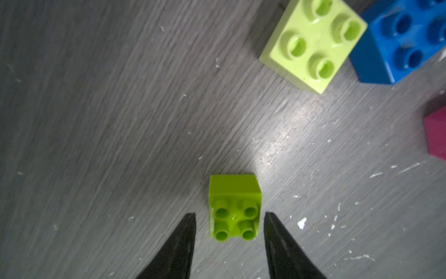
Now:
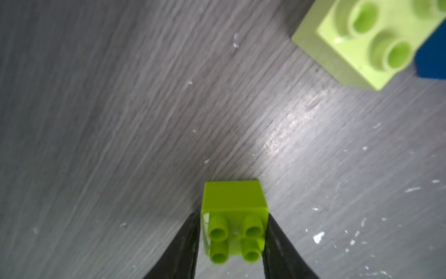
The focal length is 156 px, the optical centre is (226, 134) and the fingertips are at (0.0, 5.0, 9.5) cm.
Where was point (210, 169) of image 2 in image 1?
[204, 164]
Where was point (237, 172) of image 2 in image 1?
[226, 166]
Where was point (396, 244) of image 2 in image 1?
[372, 226]
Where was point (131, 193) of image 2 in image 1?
[138, 188]
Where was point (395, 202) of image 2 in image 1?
[363, 186]
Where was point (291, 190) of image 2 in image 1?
[273, 180]
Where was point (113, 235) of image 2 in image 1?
[122, 229]
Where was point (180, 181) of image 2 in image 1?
[179, 176]
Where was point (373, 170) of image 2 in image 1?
[339, 159]
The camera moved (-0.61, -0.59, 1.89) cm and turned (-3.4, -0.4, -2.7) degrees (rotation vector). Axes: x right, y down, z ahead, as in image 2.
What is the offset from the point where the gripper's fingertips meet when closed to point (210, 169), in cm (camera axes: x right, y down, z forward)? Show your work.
Same point in image 1: (204, 164)
Lens distortion: small
Corrected for the turn = (204, 164) rotated by (3.4, 0.4, 2.7) degrees = (204, 153)
Parallax in y = 153 − 169 = -16 px
Pixels from centre = 153 − 134 = 19 px
Depth = (focal length × move down − pixels from centre × move ahead) ÷ parallax = (156 × (-0.59) − 19 × 1.89) ÷ (-16) = (-92.04 − 35.91) ÷ (-16) = -127.95 ÷ (-16) = 8.0 cm
Right of the camera = (x − centre x) × depth ÷ focal length = (210 − 226) × 8.0 ÷ 156 = -0.8 cm
Down from the camera = (y − centre y) × depth ÷ focal length = (169 − 134) × 8.0 ÷ 156 = 1.8 cm
Offset = (right, down, depth) − fingertips = (-0.8, 1.8, 8.0) − (0.0, 5.0, 9.5) = (-0.8, -3.2, -1.5) cm
Between the fingers? no
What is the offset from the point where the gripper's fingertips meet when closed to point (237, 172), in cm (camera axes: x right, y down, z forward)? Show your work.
Same point in image 1: (226, 166)
Lens distortion: small
Corrected for the turn = (226, 166) rotated by (3.4, 0.4, 2.7) degrees = (226, 156)
Parallax in y = 156 − 172 = -16 px
Pixels from centre = 156 − 134 = 22 px
Depth = (focal length × move down − pixels from centre × move ahead) ÷ parallax = (156 × (-0.59) − 22 × 1.89) ÷ (-16) = (-92.04 − 41.58) ÷ (-16) = -133.62 ÷ (-16) = 8.4 cm
Right of the camera = (x − centre x) × depth ÷ focal length = (237 − 226) × 8.4 ÷ 156 = 0.6 cm
Down from the camera = (y − centre y) × depth ÷ focal length = (172 − 134) × 8.4 ÷ 156 = 2.0 cm
Offset = (right, down, depth) − fingertips = (0.6, 2.0, 8.4) − (0.0, 5.0, 9.5) = (0.6, -3.0, -1.1) cm
Between the fingers? no
